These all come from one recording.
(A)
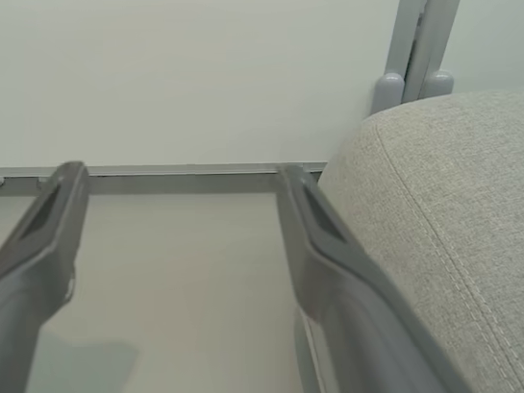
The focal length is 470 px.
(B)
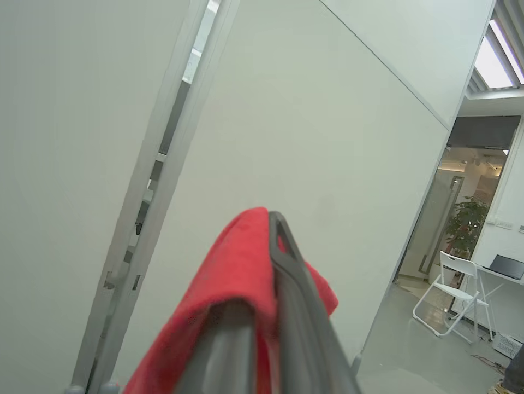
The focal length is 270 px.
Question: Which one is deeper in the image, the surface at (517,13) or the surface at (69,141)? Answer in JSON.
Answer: {"result": "surface at (517,13)"}

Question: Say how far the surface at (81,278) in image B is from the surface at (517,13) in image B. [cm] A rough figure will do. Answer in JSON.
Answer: {"result_cm": 300}

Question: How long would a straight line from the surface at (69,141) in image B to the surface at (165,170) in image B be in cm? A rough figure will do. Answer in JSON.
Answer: {"result_cm": 17}

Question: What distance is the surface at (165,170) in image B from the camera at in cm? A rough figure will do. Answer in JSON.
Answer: {"result_cm": 55}

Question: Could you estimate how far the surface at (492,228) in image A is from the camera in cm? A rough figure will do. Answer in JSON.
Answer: {"result_cm": 32}

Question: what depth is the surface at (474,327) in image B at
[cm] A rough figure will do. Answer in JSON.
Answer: {"result_cm": 290}

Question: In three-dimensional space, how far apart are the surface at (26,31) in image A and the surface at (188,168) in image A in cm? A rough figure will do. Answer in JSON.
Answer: {"result_cm": 33}

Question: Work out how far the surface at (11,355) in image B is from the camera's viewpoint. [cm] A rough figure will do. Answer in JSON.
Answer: {"result_cm": 47}

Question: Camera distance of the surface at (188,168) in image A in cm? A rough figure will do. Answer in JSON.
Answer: {"result_cm": 77}

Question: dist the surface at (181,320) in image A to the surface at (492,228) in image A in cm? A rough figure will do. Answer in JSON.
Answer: {"result_cm": 43}

